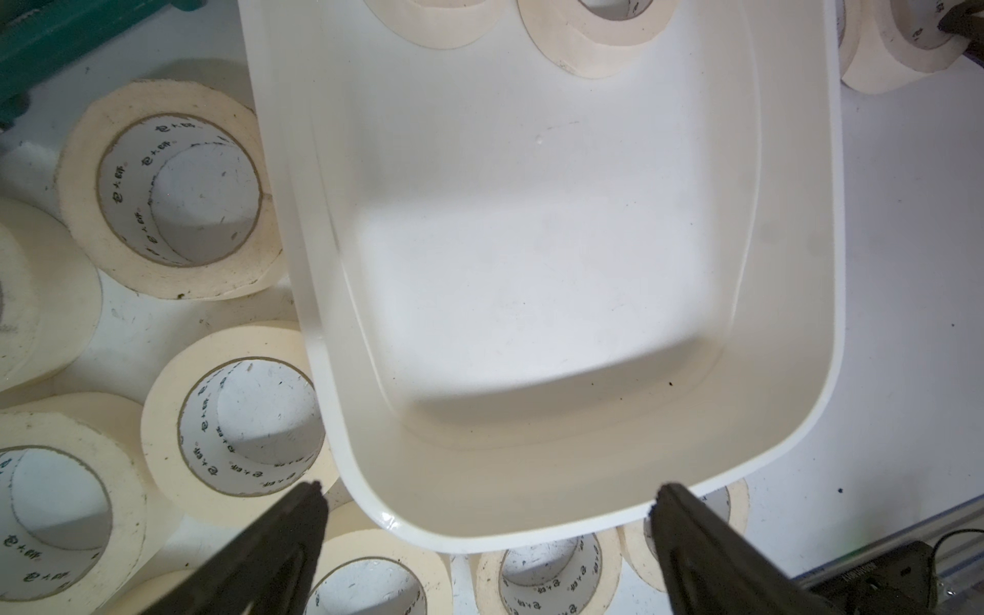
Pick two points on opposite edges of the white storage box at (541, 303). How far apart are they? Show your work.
True span ≈ 31.1 cm
Edge pixels: (541, 55), (541, 541)
Span in pixels = 541 − 55 = 486 px
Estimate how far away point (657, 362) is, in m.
0.295
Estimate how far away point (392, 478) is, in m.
0.190
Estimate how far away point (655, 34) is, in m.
0.243
